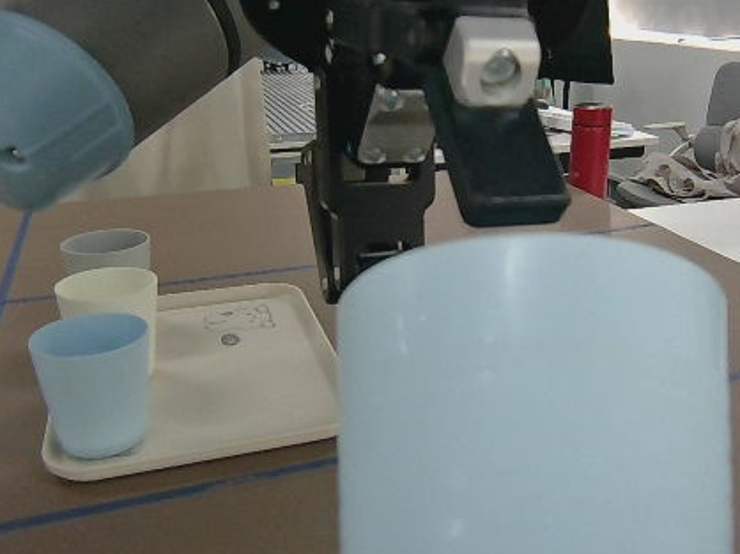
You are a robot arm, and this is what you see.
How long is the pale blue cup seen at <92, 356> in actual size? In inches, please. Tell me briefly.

4 inches or so.

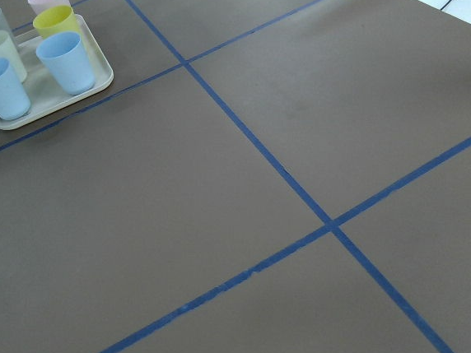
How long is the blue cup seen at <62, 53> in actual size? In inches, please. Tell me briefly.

4 inches or so.

